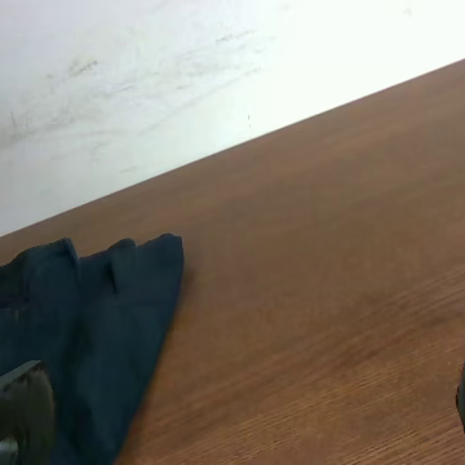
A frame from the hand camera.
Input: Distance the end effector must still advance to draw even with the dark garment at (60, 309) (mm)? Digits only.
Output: 196
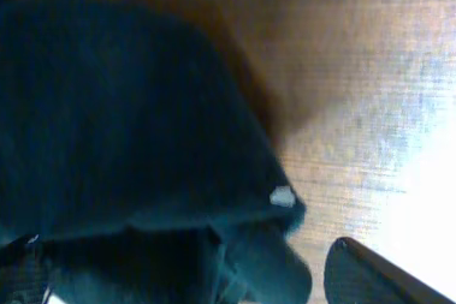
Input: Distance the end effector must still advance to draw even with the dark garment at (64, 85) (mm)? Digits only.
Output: 31
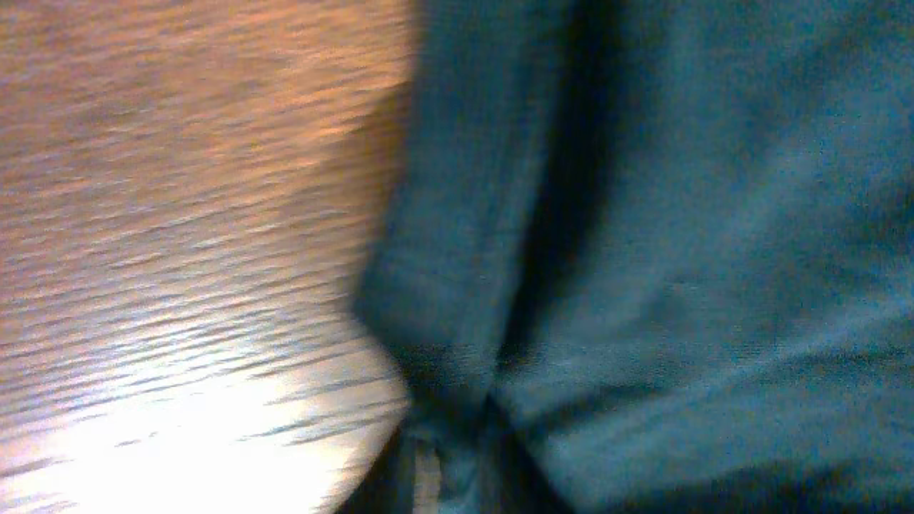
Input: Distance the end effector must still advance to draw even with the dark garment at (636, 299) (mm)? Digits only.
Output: 10
